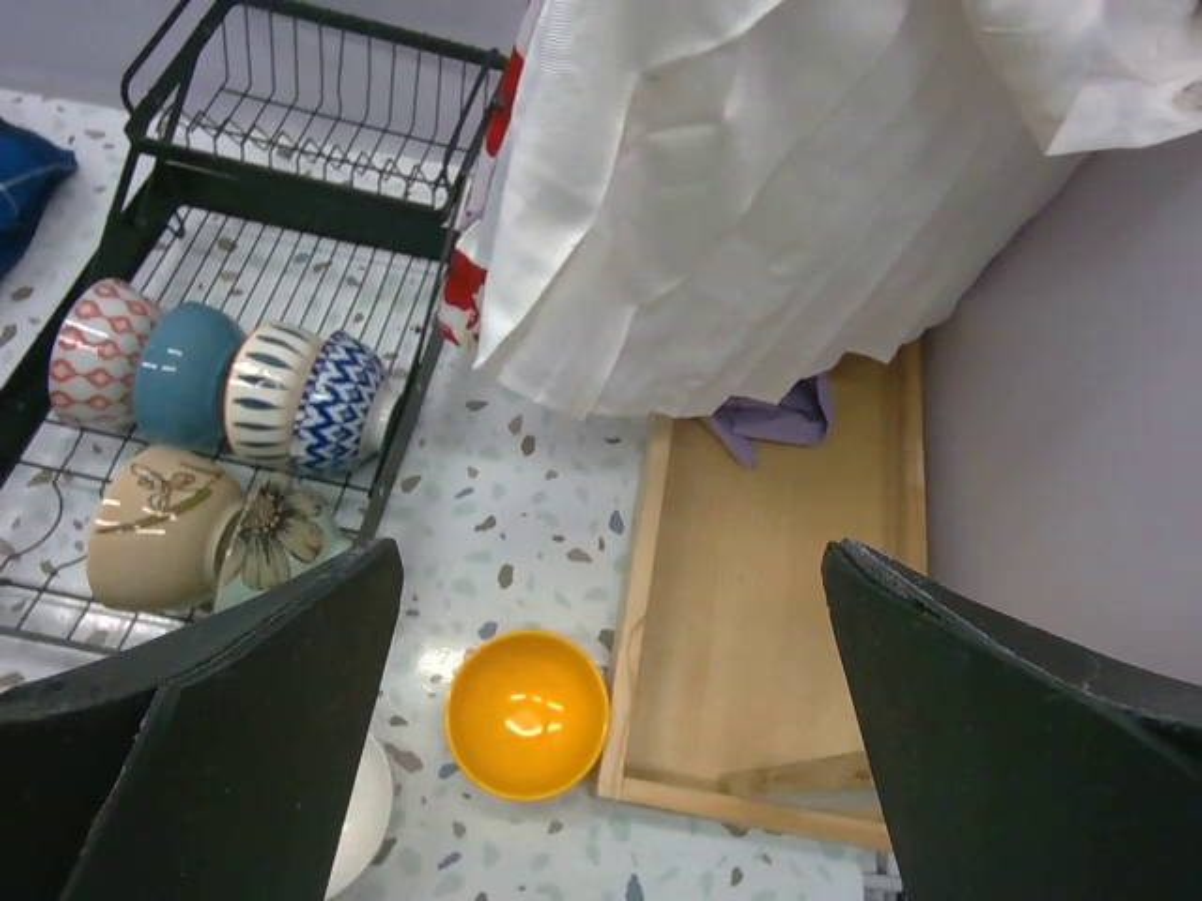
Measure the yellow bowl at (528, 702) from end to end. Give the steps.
Actual span ~ 11.0 cm
Endpoints: (526, 631), (526, 800)
Span in pixels = 800 - 631 = 169 px
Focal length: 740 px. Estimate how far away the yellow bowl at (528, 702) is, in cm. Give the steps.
Depth = focal length * actual span / span in pixels = 740 * 11.0 / 169 = 48.2 cm
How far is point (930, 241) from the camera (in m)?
0.464
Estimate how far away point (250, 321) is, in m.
0.666
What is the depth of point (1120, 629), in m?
0.412
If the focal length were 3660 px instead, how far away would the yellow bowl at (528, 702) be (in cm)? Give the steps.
Depth = focal length * actual span / span in pixels = 3660 * 11.0 / 169 = 238.2 cm
